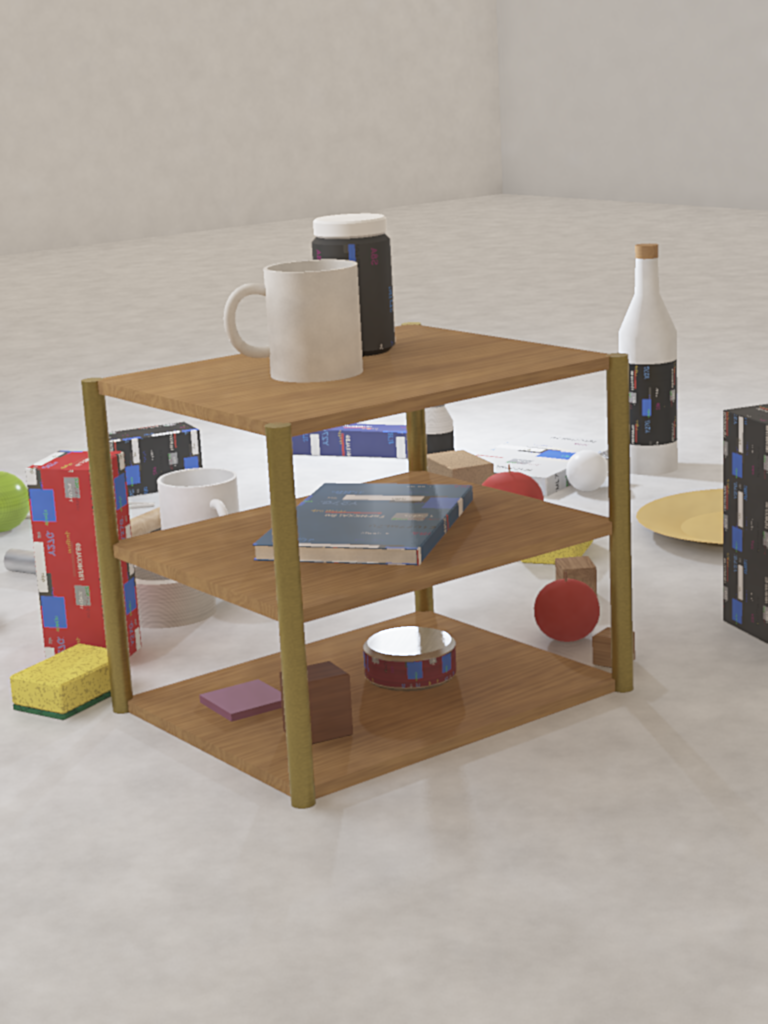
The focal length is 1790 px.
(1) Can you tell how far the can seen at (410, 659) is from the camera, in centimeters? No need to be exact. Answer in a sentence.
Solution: From the look of it, the can seen at (410, 659) is 161 cm from the camera.
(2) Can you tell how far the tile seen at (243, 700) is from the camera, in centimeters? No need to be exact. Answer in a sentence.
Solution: From the look of it, the tile seen at (243, 700) is 160 cm from the camera.
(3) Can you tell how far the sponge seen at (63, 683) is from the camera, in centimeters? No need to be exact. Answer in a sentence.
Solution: From the look of it, the sponge seen at (63, 683) is 162 cm from the camera.
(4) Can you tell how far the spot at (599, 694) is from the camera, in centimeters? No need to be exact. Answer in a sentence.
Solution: From the look of it, the spot at (599, 694) is 162 cm from the camera.
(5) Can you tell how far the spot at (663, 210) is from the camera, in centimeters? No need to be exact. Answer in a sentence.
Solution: From the look of it, the spot at (663, 210) is 558 cm from the camera.
